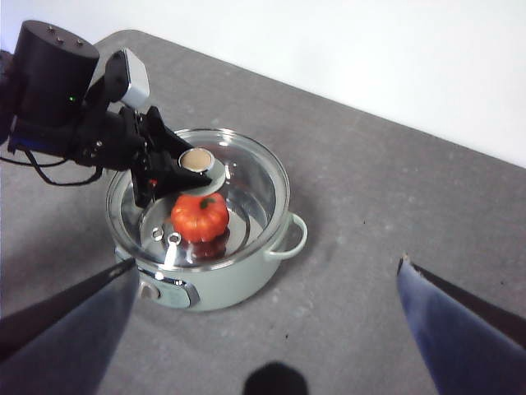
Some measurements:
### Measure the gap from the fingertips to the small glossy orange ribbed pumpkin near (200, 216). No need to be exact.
38 centimetres

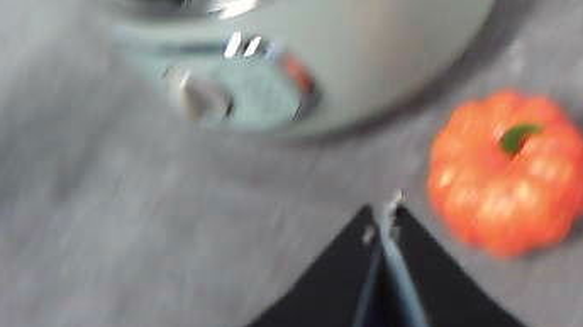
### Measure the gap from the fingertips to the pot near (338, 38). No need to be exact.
26 centimetres

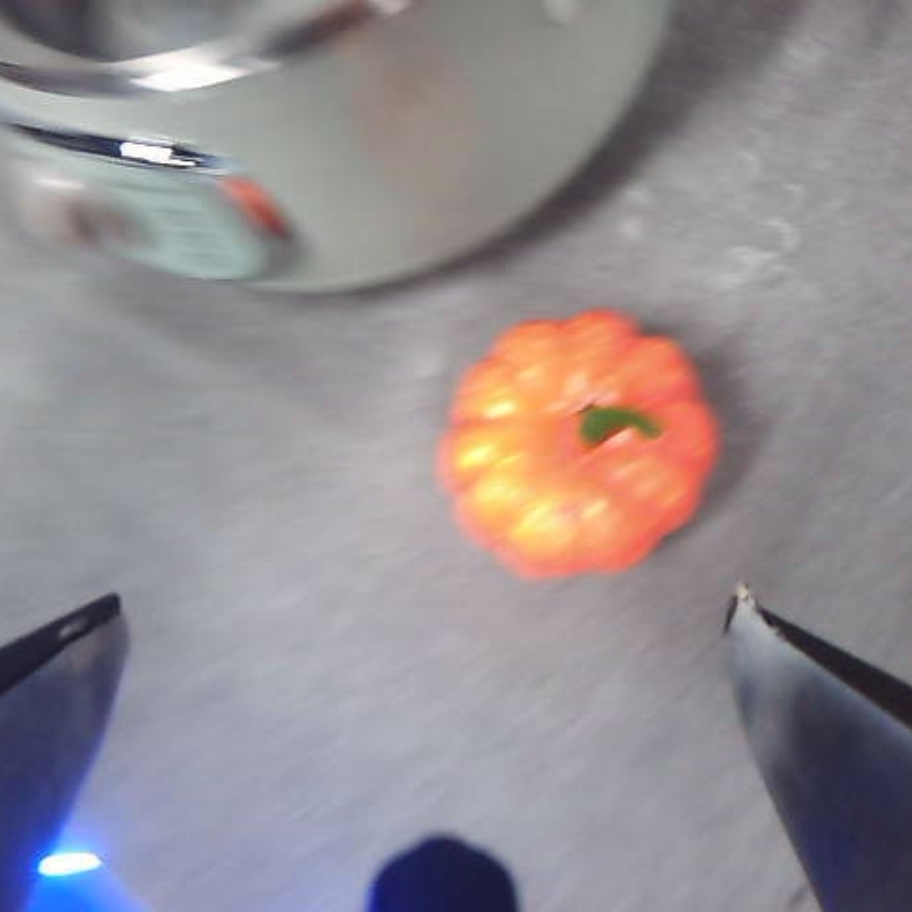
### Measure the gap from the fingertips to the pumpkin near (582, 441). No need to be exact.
12 centimetres

